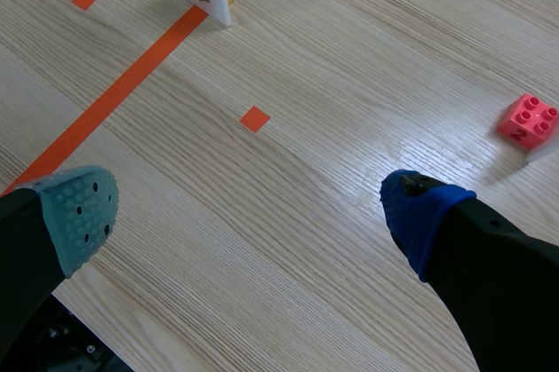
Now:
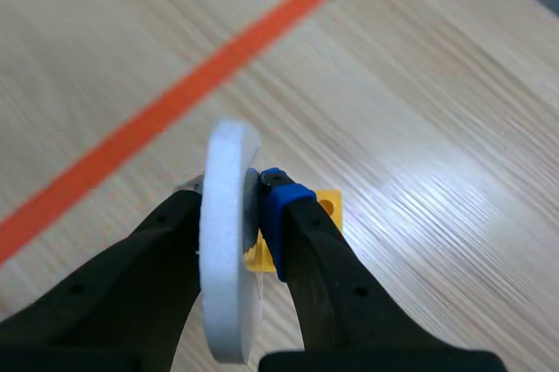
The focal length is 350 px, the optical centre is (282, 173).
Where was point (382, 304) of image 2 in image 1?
on the gripper
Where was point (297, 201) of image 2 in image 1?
on the gripper
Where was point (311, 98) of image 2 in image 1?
out of view
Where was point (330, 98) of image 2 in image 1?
out of view
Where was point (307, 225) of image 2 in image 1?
on the gripper
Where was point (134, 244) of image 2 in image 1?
on the gripper
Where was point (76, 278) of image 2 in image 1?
on the gripper
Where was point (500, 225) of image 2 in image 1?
[460, 2]
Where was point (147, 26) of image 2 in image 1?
out of view
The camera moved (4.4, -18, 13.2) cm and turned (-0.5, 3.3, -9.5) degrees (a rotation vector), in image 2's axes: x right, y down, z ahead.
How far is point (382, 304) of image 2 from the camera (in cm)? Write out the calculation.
Match in image 1: it moves with the camera, so can't triangulate
Estimated depth ≈ 6.2 cm
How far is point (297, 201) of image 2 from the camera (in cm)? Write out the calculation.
Match in image 1: it moves with the camera, so can't triangulate
Estimated depth ≈ 10.1 cm
